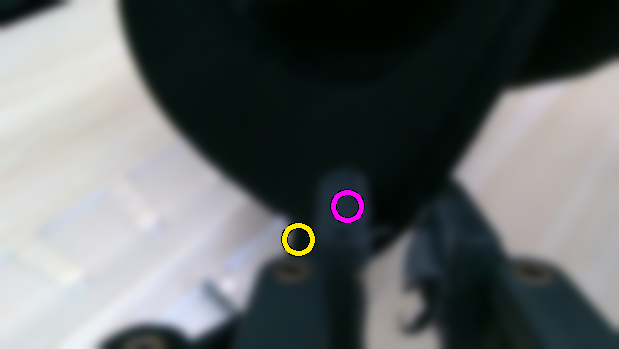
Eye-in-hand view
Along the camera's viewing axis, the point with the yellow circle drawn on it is 89 millimetres out.
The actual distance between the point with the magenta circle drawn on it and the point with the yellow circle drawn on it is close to 12 millimetres.
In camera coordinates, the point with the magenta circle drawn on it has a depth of 89 millimetres.
